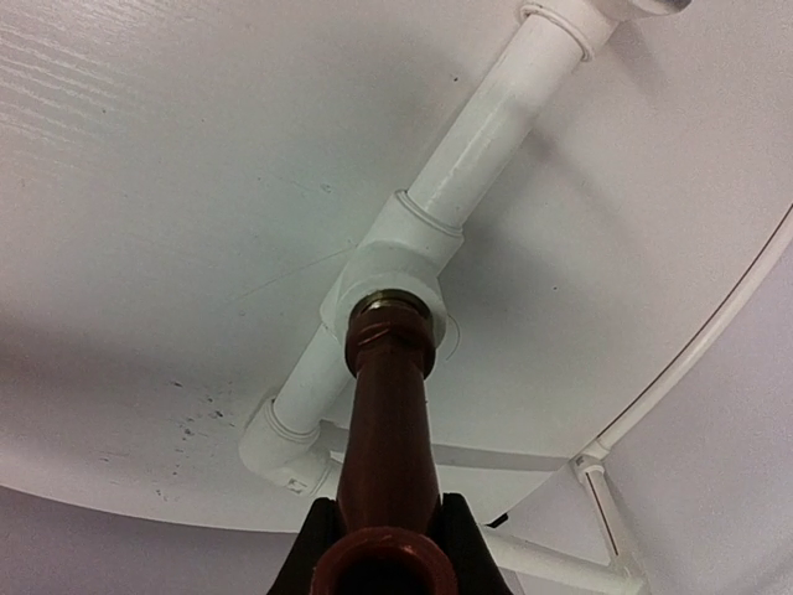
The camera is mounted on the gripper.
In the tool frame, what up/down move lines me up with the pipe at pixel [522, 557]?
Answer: 17.9 centimeters down.
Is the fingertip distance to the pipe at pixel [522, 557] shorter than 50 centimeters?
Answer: Yes.
